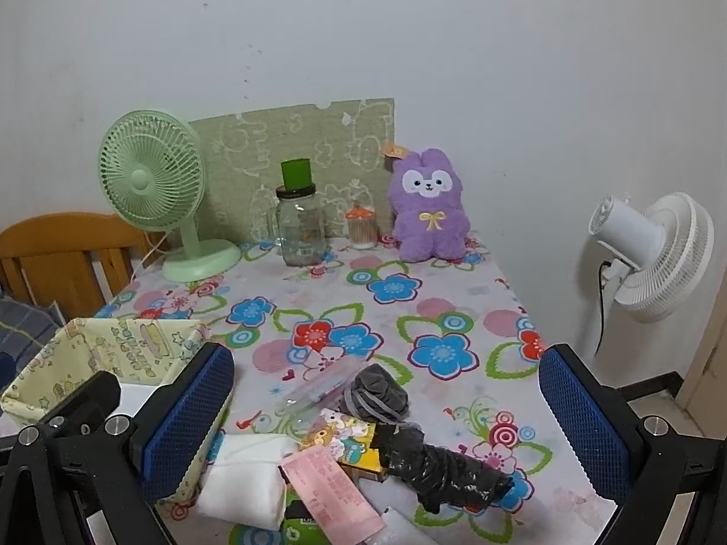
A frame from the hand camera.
### From the camera's viewpoint, on which side of the purple plush is the white fan located at (662, 248) located: left or right?
Right

### Which would need the smaller protective sleeve, the pink packet located at (347, 520) or the purple plush?
The pink packet

### The purple plush is bigger than the pink packet located at (347, 520) in real life: true or false?
True

### Scanning the photo from top to bottom, do you reach the pink packet located at (347, 520) before the purple plush?
No

### If you widened the canvas to add room next to the green fan located at (152, 173) on the side away from the purple plush, which edge would you extend, right or left?
Left

### With view-space z negative in front of the camera, would the pink packet located at (347, 520) or the white fan located at (662, 248) have a z of smaller magnitude? Answer the white fan located at (662, 248) or the pink packet located at (347, 520).
The pink packet

